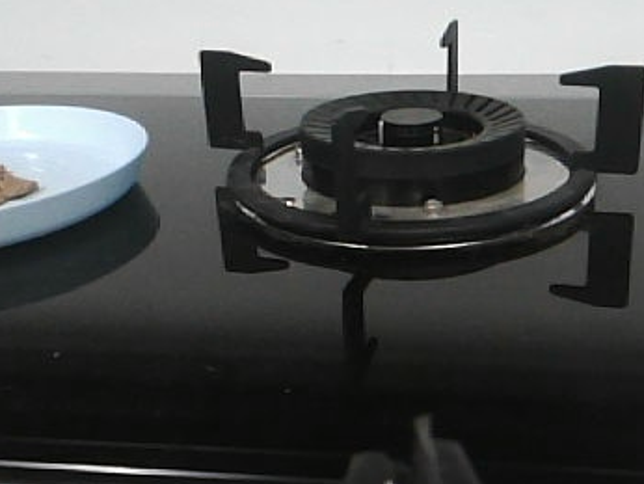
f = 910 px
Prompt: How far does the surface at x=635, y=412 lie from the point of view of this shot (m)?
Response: 0.260

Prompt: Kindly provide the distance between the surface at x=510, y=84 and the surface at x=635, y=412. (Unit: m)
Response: 0.442

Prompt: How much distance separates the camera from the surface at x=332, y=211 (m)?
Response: 0.405

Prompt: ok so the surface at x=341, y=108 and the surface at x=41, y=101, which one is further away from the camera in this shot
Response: surface at x=41, y=101

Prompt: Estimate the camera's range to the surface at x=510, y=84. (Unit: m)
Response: 0.667

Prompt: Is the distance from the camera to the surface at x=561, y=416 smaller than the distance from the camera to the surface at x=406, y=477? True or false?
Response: false

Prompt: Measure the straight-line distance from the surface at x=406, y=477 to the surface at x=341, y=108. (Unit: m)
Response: 0.379

